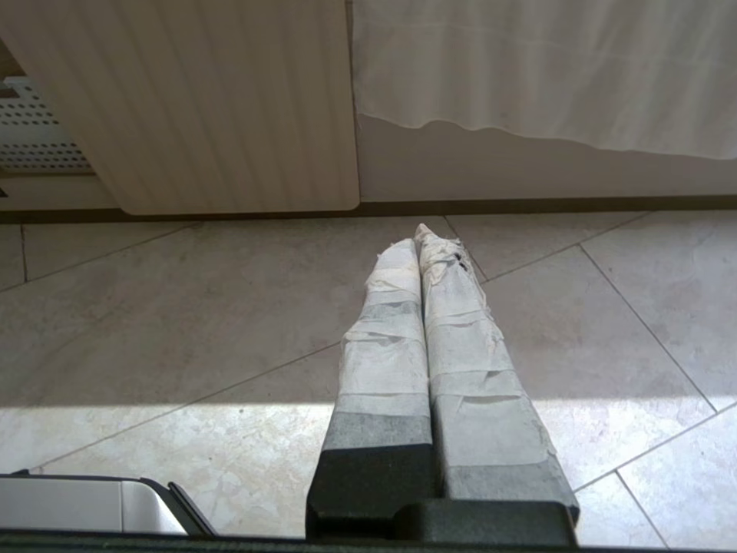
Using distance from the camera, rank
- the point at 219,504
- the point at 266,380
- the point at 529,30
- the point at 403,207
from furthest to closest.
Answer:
1. the point at 403,207
2. the point at 266,380
3. the point at 219,504
4. the point at 529,30

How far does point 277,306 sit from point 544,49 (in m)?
0.53

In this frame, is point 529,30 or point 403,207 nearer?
point 529,30

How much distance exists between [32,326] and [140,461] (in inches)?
12.35

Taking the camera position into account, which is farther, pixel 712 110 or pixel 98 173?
pixel 98 173

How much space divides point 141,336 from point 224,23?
47.9cm

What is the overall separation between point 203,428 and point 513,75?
63.0 centimetres

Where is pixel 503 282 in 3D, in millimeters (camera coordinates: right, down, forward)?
(218, 10, 795)

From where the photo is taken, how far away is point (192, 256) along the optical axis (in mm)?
851

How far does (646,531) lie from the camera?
0.60 m

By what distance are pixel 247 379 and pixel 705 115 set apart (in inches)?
29.37

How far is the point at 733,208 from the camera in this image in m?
0.85

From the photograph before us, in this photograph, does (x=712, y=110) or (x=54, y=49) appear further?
(x=712, y=110)

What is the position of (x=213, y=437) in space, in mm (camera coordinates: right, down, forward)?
(-217, 224, 682)

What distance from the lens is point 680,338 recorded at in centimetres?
73.1

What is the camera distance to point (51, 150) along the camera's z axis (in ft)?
2.69

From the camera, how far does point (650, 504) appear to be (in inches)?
24.10

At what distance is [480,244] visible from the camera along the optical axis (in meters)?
0.84

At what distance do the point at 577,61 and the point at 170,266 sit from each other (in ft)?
2.27

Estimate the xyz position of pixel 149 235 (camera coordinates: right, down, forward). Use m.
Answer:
(-0.394, -0.073, 0.882)

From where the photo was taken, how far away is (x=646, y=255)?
2.663 feet

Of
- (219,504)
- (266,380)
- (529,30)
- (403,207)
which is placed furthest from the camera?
(403,207)

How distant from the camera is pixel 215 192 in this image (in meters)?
0.80
